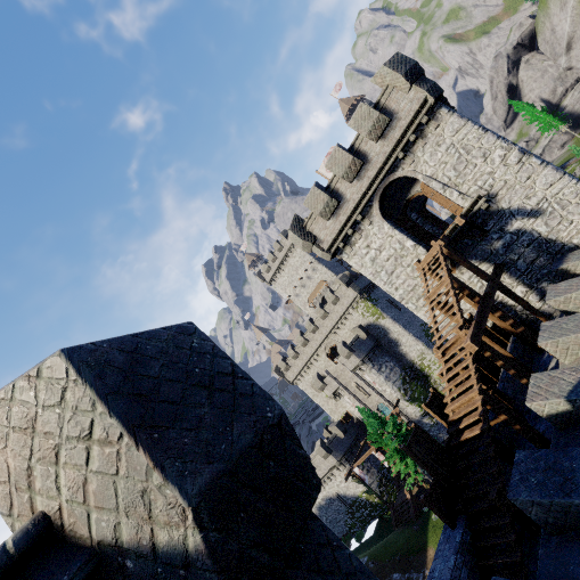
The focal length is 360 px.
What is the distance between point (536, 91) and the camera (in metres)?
68.9

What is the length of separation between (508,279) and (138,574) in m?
20.8

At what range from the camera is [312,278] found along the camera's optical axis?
2618 inches

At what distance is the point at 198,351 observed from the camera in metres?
3.04

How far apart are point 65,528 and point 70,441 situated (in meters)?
0.52

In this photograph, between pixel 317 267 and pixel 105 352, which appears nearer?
pixel 105 352

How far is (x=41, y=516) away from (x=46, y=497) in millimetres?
110

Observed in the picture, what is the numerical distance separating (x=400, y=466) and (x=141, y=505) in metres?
39.0

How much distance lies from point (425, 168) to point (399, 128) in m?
2.51

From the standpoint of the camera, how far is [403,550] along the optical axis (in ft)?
112

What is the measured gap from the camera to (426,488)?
39228 millimetres

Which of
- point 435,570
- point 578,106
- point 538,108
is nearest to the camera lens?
point 435,570

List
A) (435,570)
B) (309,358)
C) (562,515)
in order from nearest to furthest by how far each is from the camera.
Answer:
(562,515), (435,570), (309,358)

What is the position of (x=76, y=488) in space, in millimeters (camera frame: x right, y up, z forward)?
(-1230, -1136, 2126)

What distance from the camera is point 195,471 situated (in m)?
2.04

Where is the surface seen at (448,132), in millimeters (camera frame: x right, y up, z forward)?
(8030, 8033, 18382)

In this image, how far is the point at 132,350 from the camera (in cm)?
253

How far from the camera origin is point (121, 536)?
79.8 inches

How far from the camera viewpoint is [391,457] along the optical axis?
3718cm

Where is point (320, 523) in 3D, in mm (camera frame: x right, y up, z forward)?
(223, -1714, 2791)

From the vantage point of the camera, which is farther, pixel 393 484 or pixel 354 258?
pixel 393 484

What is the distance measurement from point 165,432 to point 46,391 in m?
0.78

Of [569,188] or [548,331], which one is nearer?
[548,331]
